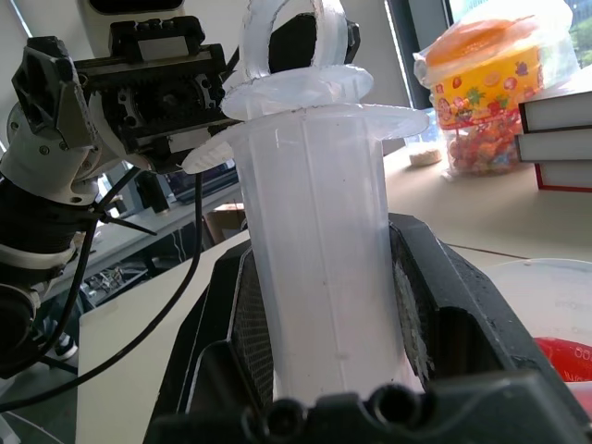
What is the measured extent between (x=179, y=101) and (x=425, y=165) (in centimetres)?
60.1

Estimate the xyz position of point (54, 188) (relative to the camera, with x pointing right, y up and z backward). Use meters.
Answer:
(-0.145, 0.020, -0.222)

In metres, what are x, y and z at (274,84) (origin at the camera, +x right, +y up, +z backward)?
(-0.004, 0.028, -0.075)

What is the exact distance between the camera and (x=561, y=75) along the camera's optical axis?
45.9 centimetres

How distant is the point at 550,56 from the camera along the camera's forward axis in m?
0.455

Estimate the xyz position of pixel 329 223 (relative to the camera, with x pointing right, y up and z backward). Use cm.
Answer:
(0.8, 0.0, -7.6)

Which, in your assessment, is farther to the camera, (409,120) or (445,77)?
(445,77)

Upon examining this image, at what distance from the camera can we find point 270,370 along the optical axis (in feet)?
0.260

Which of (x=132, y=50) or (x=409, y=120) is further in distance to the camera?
(x=132, y=50)

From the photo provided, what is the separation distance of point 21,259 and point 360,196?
26.1 centimetres

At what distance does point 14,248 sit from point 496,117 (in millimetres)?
543

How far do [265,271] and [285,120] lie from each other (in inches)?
1.28

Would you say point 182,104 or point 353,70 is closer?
point 353,70

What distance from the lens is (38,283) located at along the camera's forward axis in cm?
26.4

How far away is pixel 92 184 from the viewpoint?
24.0 centimetres

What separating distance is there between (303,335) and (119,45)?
0.492ft

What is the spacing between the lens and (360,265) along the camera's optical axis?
7.9 centimetres

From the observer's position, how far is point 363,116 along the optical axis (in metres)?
0.075

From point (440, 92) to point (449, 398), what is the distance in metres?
0.550

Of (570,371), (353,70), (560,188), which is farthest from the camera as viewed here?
(560,188)

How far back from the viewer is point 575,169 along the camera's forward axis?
1.278ft

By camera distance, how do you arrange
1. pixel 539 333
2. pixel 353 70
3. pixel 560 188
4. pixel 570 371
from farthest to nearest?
pixel 560 188 > pixel 539 333 > pixel 570 371 > pixel 353 70

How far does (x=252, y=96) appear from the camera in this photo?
3.04 inches
